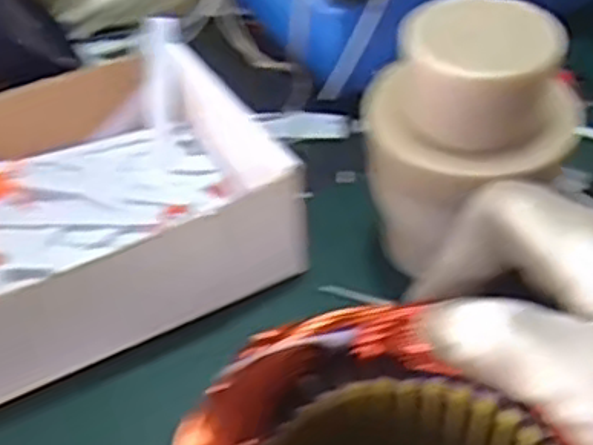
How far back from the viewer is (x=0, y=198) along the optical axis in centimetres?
55.4

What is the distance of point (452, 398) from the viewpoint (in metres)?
0.284

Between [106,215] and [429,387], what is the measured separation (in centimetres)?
31.2

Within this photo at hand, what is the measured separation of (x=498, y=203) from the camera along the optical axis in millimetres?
261

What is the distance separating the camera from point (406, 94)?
461mm

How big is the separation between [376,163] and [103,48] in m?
0.323

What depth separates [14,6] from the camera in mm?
648

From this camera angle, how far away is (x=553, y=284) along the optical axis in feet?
0.810

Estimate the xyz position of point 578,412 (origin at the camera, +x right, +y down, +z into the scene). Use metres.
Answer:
(0.076, 0.051, 0.226)

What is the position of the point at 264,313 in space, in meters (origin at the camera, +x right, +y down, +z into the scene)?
(-0.020, 0.056, 0.520)

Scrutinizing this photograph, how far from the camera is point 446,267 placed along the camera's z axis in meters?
0.281

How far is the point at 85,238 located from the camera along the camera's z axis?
0.534 meters

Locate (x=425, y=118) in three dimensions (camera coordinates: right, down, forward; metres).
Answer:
(0.068, -0.054, 0.458)

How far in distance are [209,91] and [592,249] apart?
1.197 ft

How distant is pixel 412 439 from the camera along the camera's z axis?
286 mm

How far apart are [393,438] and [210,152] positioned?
350 millimetres
